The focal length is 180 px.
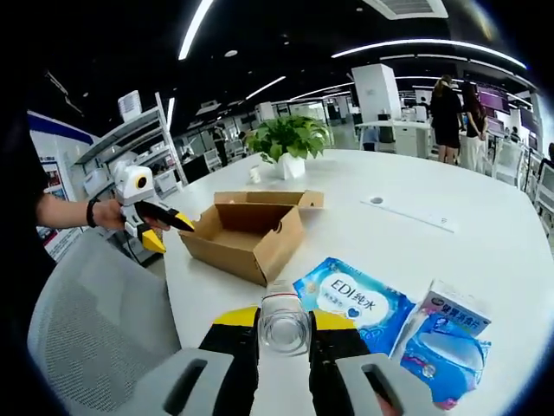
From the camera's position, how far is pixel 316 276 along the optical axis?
0.914ft

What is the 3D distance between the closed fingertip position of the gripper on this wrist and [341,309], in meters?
0.12

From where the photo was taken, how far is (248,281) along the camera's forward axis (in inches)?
13.98

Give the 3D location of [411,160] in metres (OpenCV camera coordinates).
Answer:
(0.654, -0.321, 0.736)

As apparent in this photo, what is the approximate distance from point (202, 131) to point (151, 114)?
411.5 centimetres

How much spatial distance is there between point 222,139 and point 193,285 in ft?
19.51

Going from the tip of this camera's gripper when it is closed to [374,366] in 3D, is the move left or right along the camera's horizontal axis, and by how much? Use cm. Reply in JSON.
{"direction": "right", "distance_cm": 2.1}

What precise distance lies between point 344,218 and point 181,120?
244.96 inches

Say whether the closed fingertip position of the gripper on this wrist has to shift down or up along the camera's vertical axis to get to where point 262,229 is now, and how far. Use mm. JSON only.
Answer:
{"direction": "up", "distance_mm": 39}

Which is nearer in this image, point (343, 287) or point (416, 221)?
point (343, 287)

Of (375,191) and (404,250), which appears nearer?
(404,250)

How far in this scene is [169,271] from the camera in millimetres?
442

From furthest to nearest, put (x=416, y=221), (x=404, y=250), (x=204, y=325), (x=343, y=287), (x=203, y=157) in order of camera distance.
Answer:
(x=203, y=157) > (x=416, y=221) > (x=404, y=250) > (x=204, y=325) > (x=343, y=287)

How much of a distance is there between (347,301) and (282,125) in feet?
2.24

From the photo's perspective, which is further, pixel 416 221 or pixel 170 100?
pixel 170 100

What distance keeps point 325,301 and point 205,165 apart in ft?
10.33

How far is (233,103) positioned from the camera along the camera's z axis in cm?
497.9

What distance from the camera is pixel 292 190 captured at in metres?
0.71

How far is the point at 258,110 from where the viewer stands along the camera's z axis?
539.0 cm

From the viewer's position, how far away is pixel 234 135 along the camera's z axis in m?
5.51

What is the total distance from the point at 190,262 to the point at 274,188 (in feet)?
1.54

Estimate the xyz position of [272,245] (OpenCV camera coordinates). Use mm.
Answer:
(-21, 40, 325)

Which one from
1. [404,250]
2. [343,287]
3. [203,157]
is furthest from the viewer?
[203,157]

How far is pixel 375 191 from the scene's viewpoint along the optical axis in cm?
54.3

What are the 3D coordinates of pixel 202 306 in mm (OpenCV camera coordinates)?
(-166, 168, 317)

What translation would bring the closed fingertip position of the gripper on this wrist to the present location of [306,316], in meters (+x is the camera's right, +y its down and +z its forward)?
(0.001, -0.004, -0.037)

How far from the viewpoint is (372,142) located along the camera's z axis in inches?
136.90
